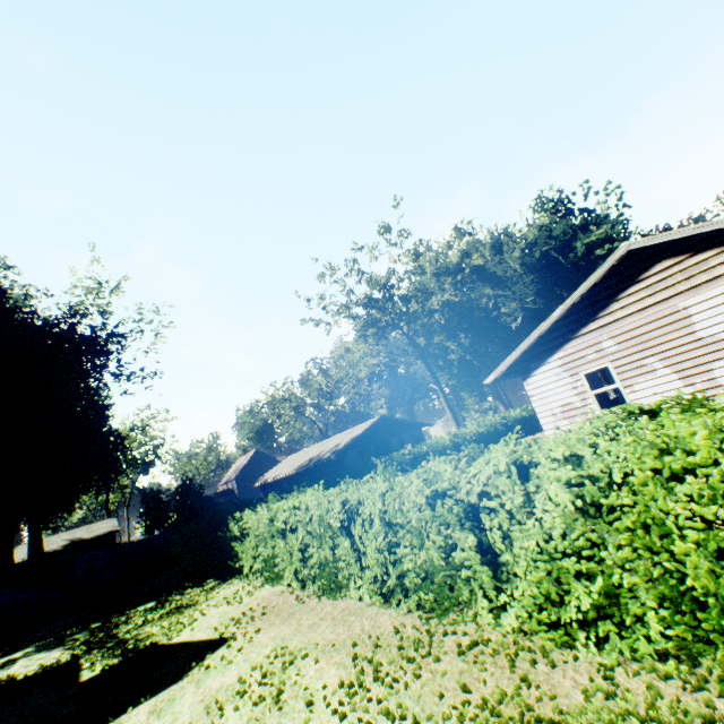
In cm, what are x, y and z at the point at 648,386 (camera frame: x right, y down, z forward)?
(906, 77, 1144)

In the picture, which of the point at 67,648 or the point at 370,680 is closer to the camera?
the point at 370,680

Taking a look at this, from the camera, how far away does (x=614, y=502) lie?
3891mm

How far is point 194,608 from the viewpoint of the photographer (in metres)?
11.6

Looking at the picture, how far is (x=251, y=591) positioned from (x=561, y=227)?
2632 inches

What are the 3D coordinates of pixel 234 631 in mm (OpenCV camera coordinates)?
(-2931, 6213, 8336)

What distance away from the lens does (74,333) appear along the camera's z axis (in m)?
24.2

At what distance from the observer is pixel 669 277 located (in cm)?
1081

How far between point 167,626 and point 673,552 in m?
12.7

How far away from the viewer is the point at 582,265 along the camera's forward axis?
60.1 m

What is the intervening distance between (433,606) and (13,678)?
12.1 meters

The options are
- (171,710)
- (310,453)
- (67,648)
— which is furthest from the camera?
(310,453)

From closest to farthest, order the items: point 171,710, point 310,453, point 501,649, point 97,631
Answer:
point 501,649, point 171,710, point 97,631, point 310,453

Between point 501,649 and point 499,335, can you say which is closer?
point 501,649

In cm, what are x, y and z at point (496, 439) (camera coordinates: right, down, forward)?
(1166, 674, 3148)

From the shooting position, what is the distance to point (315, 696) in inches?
197

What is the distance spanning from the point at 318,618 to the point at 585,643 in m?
5.32

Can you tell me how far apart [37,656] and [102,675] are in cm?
475

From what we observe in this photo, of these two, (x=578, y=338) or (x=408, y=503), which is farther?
(x=578, y=338)

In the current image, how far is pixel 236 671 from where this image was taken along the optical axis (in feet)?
21.4

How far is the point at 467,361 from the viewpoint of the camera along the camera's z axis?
66938 mm

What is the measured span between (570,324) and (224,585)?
15830 millimetres

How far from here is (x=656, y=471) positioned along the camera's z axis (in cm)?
405
